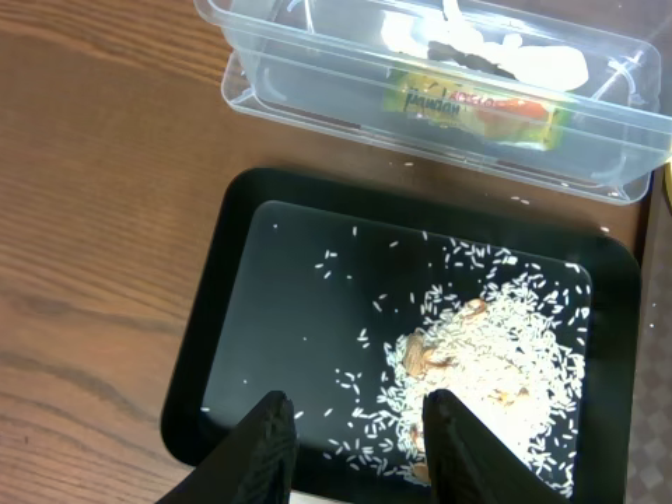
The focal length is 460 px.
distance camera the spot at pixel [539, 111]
25.9 centimetres
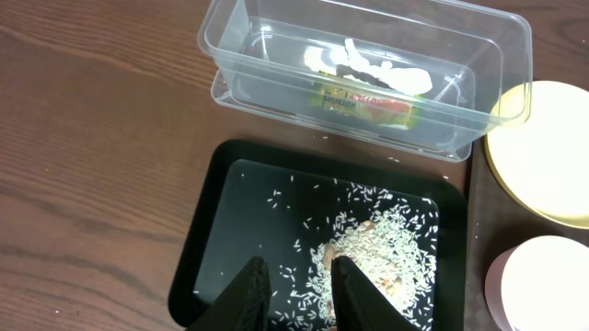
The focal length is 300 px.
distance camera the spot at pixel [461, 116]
27.1 centimetres
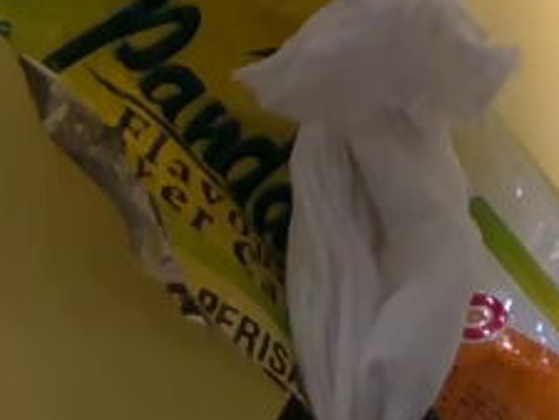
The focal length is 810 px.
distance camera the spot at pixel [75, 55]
9.3 centimetres
